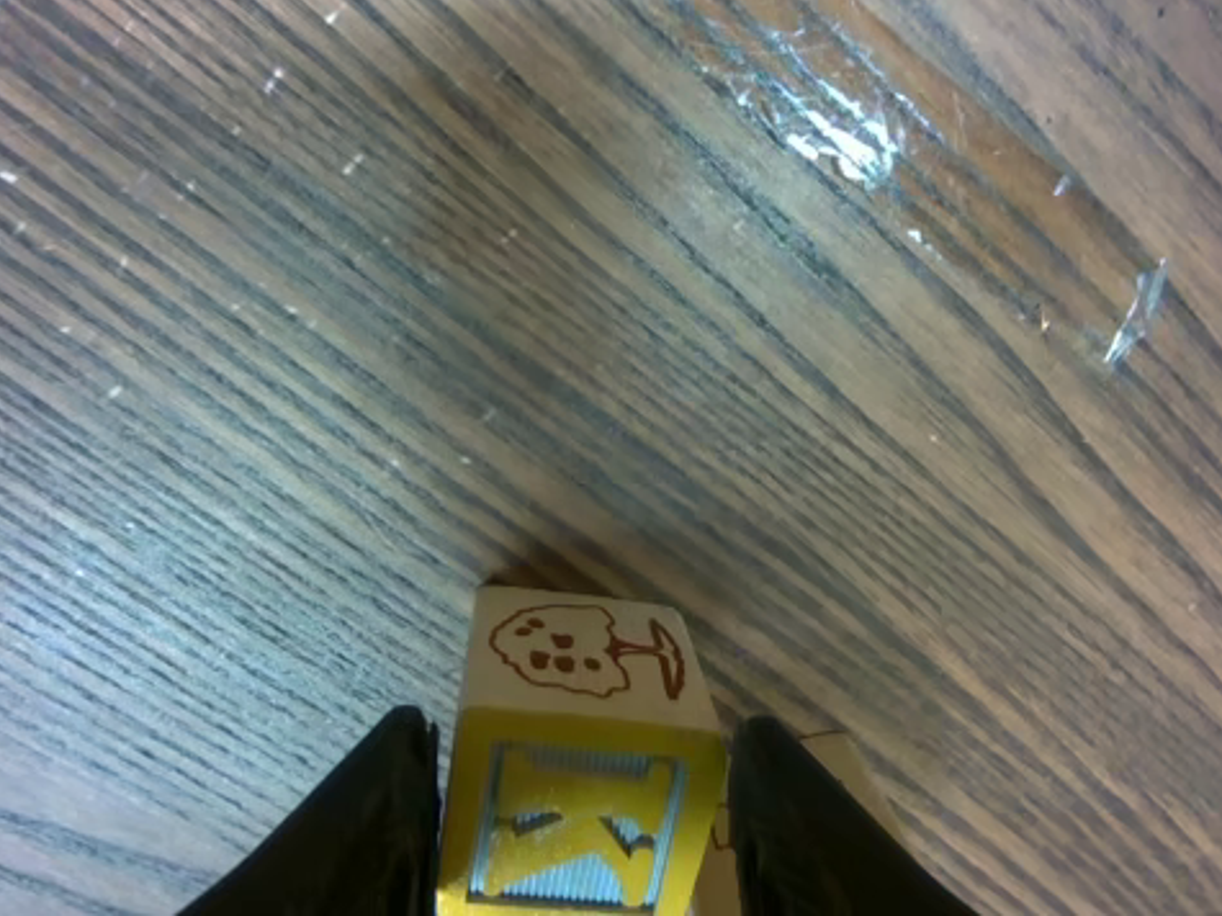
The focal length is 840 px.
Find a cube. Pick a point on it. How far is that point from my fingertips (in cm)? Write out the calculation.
Where the fingertips would meet: at (603, 756), depth ≈ 9.5 cm
Cube: at (587, 786), depth ≈ 9.0 cm
Forward = object depth − fingertip depth = 9.0 − 9.5 = -0.5 cm
Right of the fingertips ≈ -0.2 cm
Down from the fingertips ≈ 0.1 cm
Straight-line distance = √(forward² + right² + down²) = √((-0.5)² + (-0.2)² + 0.1²) = 0.5 cm
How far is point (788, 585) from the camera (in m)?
0.12
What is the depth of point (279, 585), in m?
0.12
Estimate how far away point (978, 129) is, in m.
0.11
